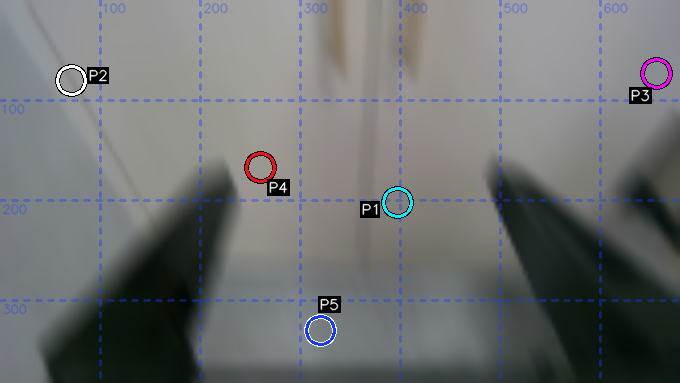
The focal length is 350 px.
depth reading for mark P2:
448 millimeters
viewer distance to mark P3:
421 millimeters
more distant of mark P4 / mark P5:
Mark P5
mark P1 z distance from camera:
603 millimeters
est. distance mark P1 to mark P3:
380 millimeters
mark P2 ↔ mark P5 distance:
663 millimeters
